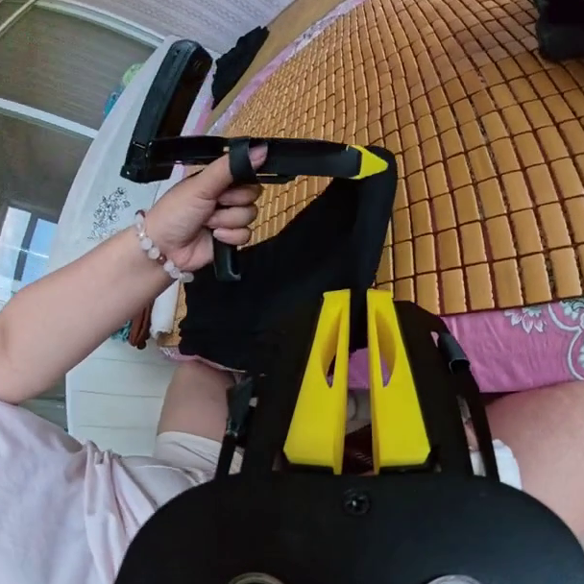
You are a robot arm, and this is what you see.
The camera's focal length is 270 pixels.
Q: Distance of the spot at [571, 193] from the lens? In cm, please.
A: Approximately 14 centimetres.
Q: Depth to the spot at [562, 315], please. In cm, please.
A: Approximately 14 centimetres.
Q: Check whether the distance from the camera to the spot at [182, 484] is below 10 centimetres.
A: No.
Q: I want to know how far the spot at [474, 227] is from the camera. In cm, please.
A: Approximately 21 centimetres.
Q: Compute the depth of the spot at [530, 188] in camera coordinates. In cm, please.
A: Approximately 17 centimetres.
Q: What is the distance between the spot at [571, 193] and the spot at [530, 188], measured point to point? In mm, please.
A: Approximately 40 millimetres.
